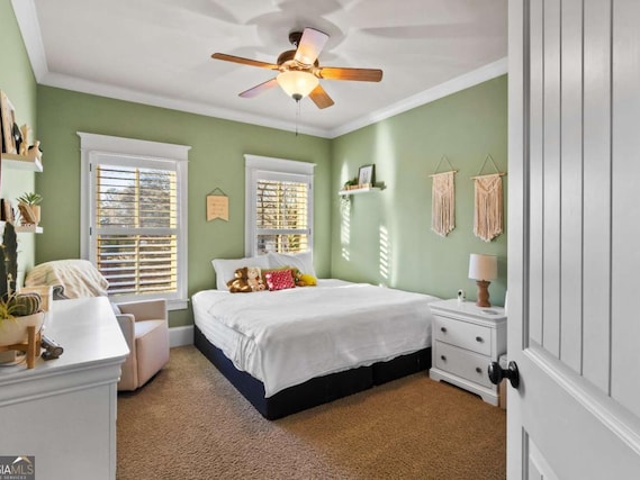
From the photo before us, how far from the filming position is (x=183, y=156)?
403 cm

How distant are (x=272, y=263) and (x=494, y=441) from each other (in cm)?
296

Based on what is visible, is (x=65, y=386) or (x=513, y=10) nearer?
(x=513, y=10)

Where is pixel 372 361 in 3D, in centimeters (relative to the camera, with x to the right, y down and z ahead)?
(42, 96, 279)

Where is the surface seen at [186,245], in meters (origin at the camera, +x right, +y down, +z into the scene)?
(-1.53, 0.06, 4.06)

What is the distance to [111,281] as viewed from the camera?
12.0ft

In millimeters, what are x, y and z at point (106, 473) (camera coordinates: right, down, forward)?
(-713, 781, 1187)

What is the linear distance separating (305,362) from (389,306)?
0.96m

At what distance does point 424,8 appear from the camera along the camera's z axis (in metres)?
2.32

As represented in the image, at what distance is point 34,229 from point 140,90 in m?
2.23

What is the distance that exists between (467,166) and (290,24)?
2034mm

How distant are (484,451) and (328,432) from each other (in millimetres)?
915

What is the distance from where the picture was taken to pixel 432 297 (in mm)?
3530

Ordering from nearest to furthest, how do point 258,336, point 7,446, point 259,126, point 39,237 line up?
point 7,446 < point 258,336 < point 39,237 < point 259,126

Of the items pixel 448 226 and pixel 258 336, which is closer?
pixel 258 336

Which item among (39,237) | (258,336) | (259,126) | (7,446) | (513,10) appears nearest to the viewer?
(513,10)

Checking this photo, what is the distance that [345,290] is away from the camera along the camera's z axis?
3.84 metres

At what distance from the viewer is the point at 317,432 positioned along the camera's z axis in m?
2.23

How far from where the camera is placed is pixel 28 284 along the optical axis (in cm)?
262

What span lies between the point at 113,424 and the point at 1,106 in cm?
146

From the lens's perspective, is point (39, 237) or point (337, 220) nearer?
point (39, 237)

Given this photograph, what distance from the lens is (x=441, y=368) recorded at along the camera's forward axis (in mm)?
3019

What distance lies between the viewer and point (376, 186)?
14.6 feet
